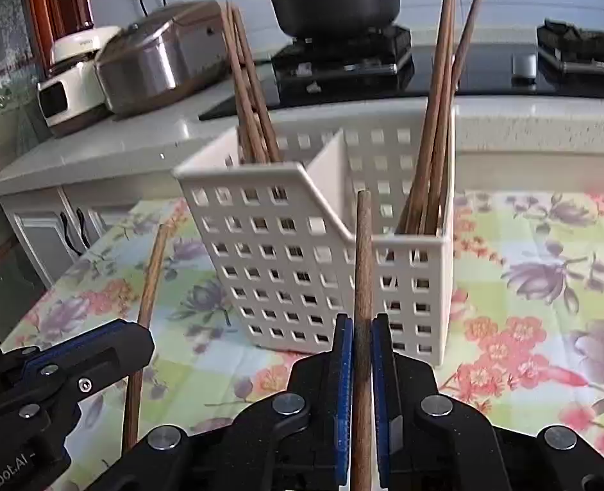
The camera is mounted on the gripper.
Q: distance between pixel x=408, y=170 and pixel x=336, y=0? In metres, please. about 0.424m
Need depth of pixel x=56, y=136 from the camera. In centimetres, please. about 91.2cm
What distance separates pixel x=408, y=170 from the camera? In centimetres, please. about 24.3cm
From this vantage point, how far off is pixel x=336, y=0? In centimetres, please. about 51.8cm
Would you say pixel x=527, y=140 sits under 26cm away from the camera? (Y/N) N
